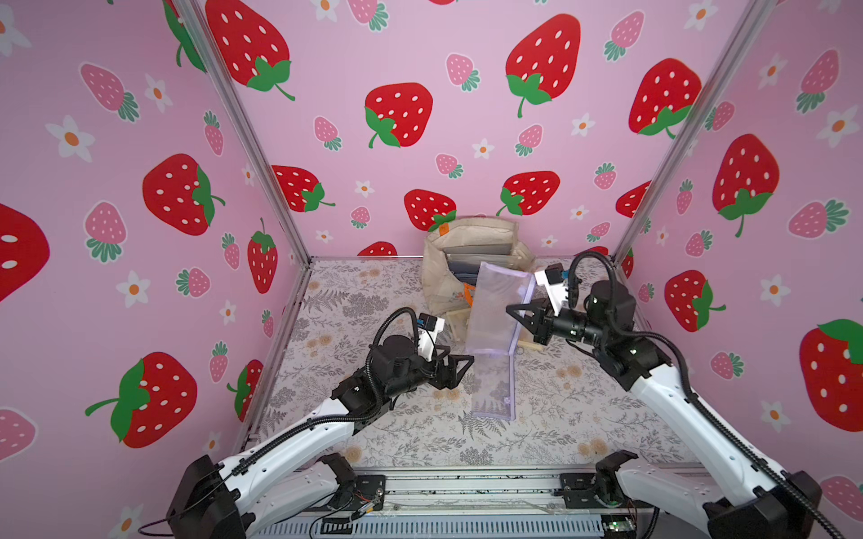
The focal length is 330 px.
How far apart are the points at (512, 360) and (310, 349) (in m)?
0.61
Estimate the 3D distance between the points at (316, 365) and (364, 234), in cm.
48.5
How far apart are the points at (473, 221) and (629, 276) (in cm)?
64.9
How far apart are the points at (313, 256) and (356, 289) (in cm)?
27.2
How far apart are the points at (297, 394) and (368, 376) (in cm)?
43.5
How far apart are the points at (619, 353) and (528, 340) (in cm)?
48.9
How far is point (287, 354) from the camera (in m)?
0.99
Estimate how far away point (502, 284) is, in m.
0.65
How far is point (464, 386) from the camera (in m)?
0.93
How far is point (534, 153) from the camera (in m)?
0.97
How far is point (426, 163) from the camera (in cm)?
99.3
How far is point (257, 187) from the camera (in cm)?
98.0
